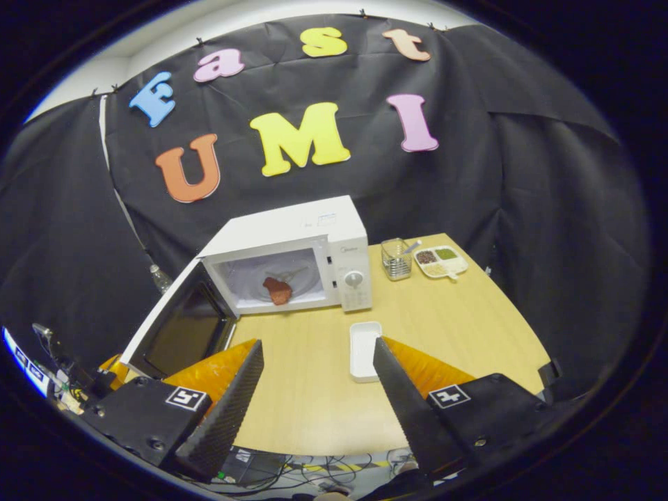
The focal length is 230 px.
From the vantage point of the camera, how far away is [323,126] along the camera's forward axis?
0.757 m

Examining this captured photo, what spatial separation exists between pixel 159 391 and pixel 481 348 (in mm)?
563

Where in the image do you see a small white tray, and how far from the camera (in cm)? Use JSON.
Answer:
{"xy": [364, 341], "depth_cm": 48.2}

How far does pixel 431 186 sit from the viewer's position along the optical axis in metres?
0.862

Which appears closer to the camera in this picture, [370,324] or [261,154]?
[370,324]

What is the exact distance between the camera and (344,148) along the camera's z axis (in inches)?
31.66

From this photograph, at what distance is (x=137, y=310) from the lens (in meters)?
0.638

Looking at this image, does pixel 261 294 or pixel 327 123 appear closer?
pixel 261 294

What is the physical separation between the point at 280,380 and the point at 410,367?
0.441 m

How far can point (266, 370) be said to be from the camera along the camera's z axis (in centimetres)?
44.2

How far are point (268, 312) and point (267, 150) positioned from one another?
27.73 inches

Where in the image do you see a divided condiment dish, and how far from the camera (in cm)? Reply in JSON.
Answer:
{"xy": [440, 261], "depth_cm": 68.7}

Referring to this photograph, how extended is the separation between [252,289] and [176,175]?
0.695 metres

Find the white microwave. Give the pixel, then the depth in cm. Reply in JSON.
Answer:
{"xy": [293, 236], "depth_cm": 49.8}

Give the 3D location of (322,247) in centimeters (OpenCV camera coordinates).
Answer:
(-2.6, -0.8, 50.2)

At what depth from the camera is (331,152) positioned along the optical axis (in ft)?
2.665

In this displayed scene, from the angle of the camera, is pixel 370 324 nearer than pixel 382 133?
Yes

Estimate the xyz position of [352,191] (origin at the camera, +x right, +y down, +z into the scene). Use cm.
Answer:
(8.0, -27.5, 88.7)

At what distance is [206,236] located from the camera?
92.0 cm

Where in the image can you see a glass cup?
(396, 259)

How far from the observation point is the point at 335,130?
2.518 feet
